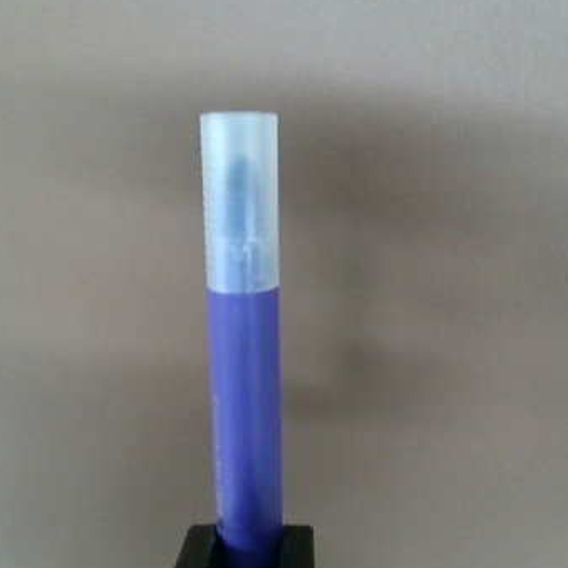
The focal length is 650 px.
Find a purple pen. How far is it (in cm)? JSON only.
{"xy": [240, 170], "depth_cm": 13.1}
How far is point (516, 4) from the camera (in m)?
0.19
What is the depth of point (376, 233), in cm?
22.9
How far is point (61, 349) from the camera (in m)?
0.27
